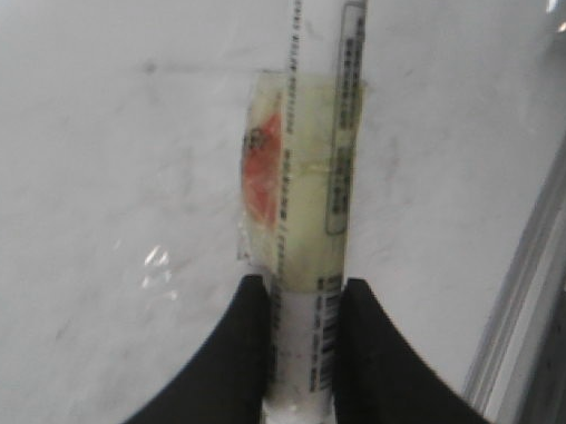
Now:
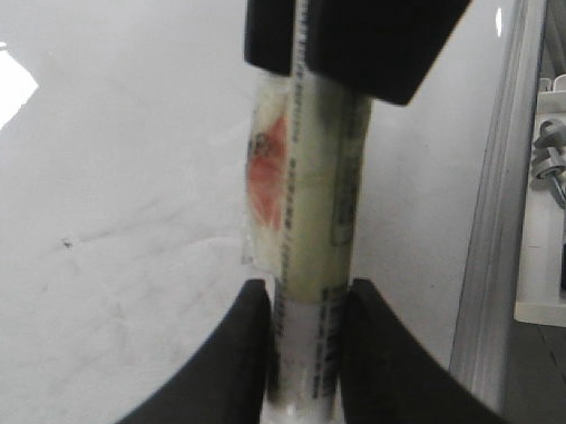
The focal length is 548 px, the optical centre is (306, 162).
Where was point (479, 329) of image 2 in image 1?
[540, 266]
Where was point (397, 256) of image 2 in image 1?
[476, 174]
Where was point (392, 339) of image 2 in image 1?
on the gripper
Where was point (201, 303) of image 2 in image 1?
hidden
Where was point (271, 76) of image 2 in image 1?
moved
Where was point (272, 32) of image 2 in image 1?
moved
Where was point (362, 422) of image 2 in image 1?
on the gripper
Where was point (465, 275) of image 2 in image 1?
[536, 211]
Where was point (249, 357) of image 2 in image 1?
on the gripper
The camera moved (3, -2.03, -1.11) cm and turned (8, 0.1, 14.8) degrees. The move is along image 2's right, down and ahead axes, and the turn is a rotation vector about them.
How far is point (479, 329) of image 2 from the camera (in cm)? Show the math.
Match in image 1: (540, 266)
Lens distortion: small
Without the rotation = (540, 266) rotated by (-8, -0.1, -14.8) degrees = (575, 281)
Disparity in x = 575 - 479 = 96 px
Pixels from centre = 575 - 306 = 269 px
Depth = (focal length * move right - pixels from centre * move ahead) / disparity = (548 * 3 - 269 * (-1.11)) / 96 = (1644 - (-298.59)) / 96 = 1942.59 / 96 = 20.2 cm
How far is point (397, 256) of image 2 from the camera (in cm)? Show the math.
Match in image 1: (476, 174)
Lens distortion: small
Without the rotation = (476, 174) rotated by (-8, -0.1, -14.8) degrees = (483, 206)
Disparity in x = 483 - 397 = 86 px
Pixels from centre = 483 - 306 = 177 px
Depth = (focal length * move right - pixels from centre * move ahead) / disparity = (548 * 3 - 177 * (-1.11)) / 86 = (1644 - (-196.47)) / 86 = 1840.47 / 86 = 21.4 cm
